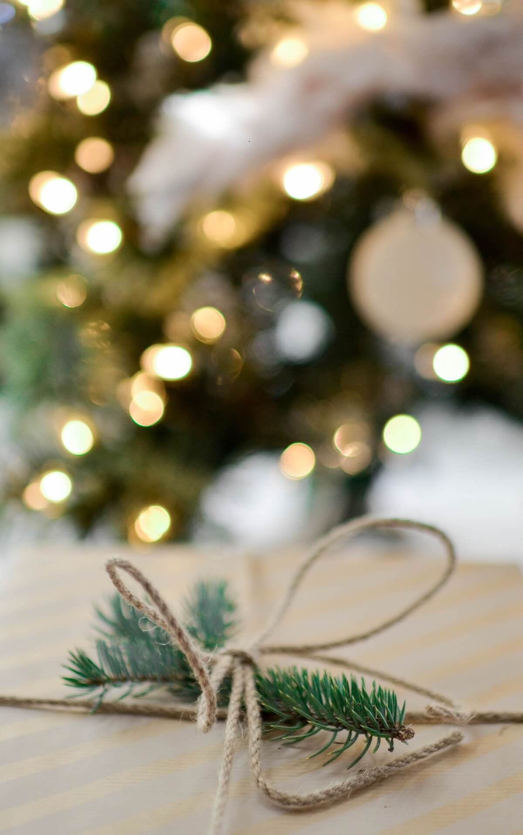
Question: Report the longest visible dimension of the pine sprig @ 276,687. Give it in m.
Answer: 0.127 m end to end.

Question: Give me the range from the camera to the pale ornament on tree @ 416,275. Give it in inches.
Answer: The depth is 18.5 in.

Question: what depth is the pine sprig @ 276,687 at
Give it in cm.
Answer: Looks like 27.9 cm.

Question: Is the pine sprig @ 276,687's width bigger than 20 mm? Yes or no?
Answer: Yes.

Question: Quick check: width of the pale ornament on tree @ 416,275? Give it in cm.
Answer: About 7.9 cm.

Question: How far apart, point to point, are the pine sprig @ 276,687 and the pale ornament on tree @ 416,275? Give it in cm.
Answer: It's about 27.4 cm.

